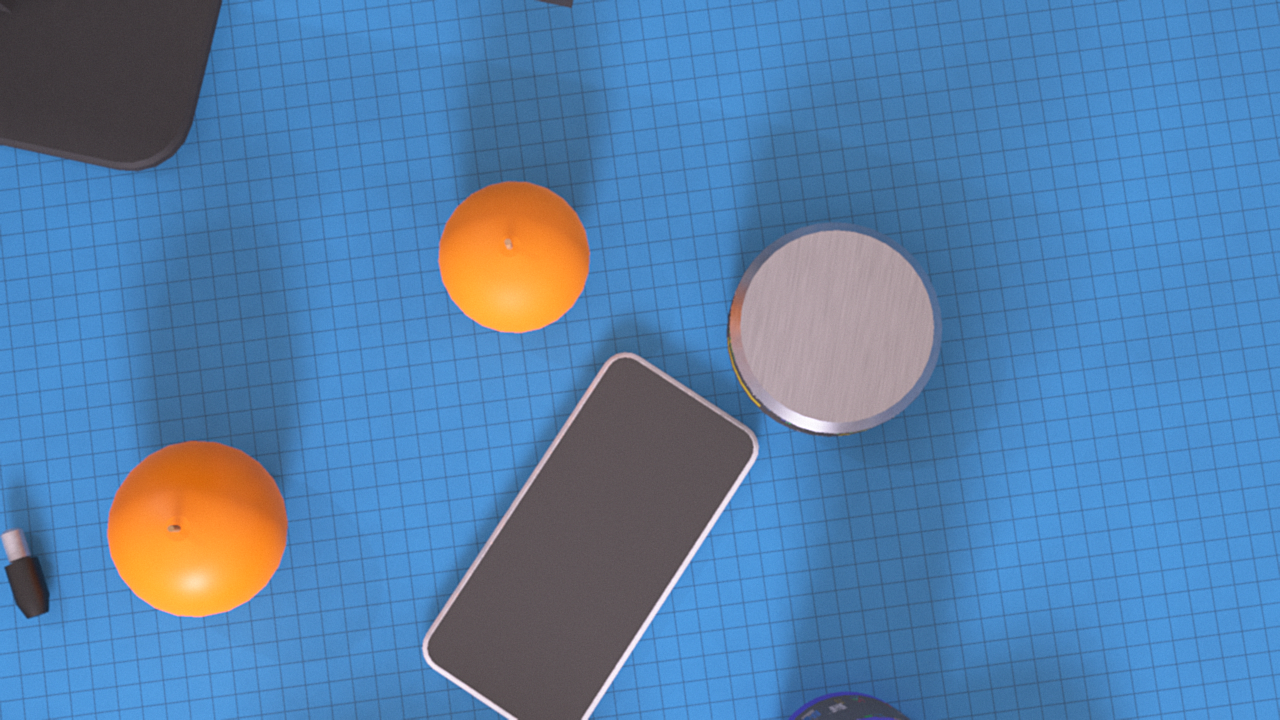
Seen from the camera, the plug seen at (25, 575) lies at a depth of 71.4 centimeters.
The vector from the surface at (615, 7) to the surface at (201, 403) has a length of 24.1 centimeters.
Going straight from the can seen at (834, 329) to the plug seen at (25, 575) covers 34.1 centimeters.
